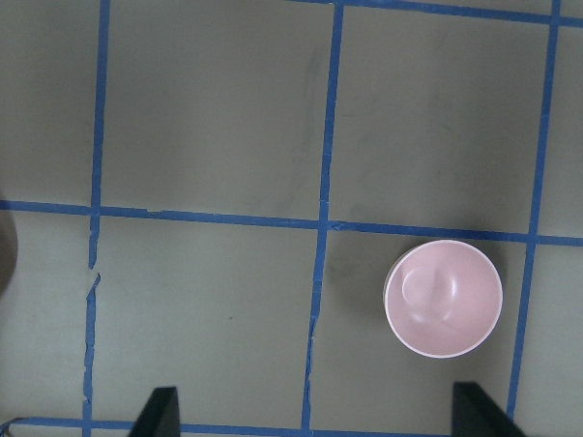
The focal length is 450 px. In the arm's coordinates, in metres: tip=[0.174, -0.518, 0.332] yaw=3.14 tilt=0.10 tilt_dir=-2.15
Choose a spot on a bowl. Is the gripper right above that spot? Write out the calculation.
Bowl: at (444, 290)
Going straight down, the gripper lands at: (277, 280)
Offset right in the picture: about 0.184 m
Offset up in the picture: about -0.017 m
Picture right, in the arm's axes = (cos(yaw), sin(yaw)) = (cos(3.14), sin(3.14)) = (-1.000, 0.002)
Picture up, in the arm's axes = (-sin(yaw), cos(yaw)) = (-0.002, -1.000)
Move = offset right * picture right + offset up * picture up = 0.184 * (-1.000, 0.002) + (-0.017) * (-0.002, -1.000) = (-0.184, 0.017) m
New position = tip + move = (0.174, -0.518) + (-0.184, 0.017) = (-0.010, -0.501) m
Length of the move = sqrt((-0.184)^2 + 0.017^2) = 0.185 m
Lined up (within 0.02 m)? 0.185 >= 0.02, so no
